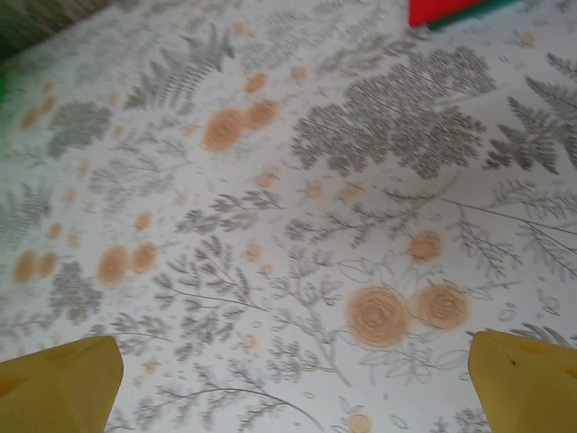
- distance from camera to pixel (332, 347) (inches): 9.2
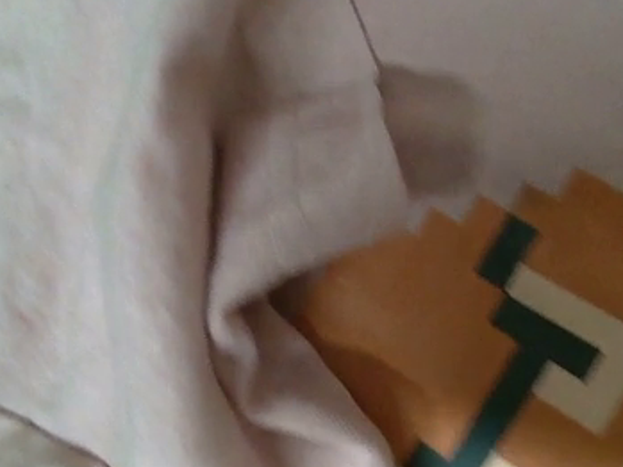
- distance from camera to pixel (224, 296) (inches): 5.3
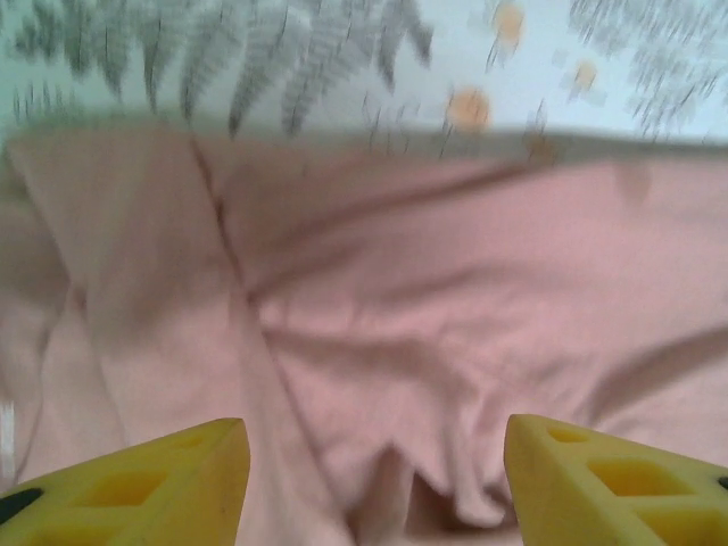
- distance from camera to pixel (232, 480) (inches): 3.4
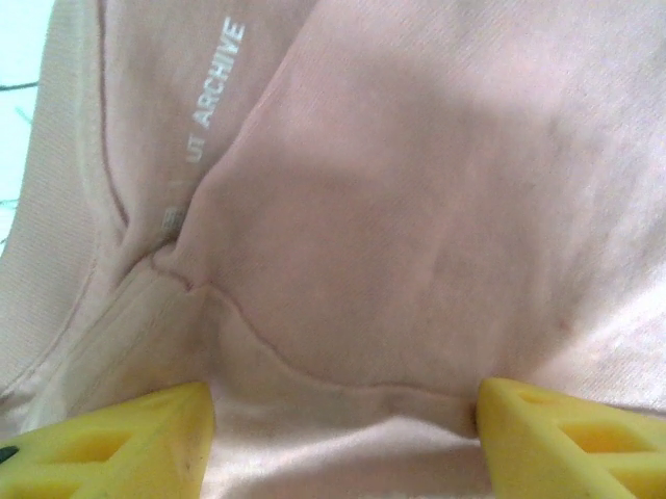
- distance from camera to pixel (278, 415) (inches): 3.7
